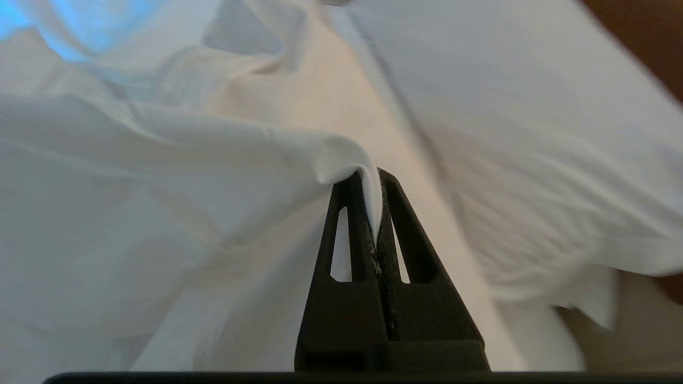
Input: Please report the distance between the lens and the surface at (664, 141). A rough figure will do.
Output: around 44 centimeters
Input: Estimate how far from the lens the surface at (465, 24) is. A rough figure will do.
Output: around 58 centimeters
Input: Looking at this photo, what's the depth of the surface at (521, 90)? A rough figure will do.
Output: around 50 centimeters
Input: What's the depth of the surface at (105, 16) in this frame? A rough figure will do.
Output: around 46 centimeters
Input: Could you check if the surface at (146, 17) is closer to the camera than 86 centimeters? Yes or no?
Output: yes
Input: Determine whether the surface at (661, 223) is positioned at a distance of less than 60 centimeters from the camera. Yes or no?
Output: yes
